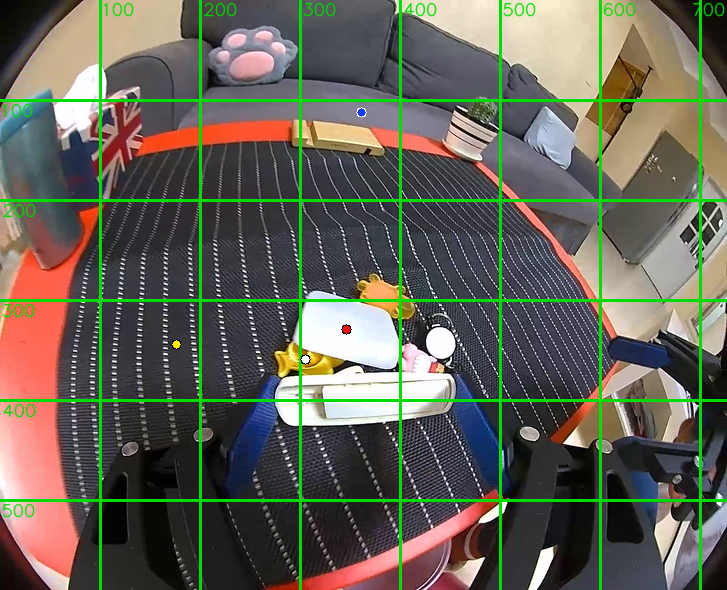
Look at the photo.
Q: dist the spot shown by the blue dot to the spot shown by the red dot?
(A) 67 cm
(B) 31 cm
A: (A)
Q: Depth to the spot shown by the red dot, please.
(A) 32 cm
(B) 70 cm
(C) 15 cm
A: (C)
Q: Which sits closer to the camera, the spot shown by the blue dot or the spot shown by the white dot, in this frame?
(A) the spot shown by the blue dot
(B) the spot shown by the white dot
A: (B)
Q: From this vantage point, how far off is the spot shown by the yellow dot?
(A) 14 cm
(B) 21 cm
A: (A)
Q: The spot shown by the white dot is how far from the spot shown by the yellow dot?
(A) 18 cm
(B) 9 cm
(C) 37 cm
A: (B)
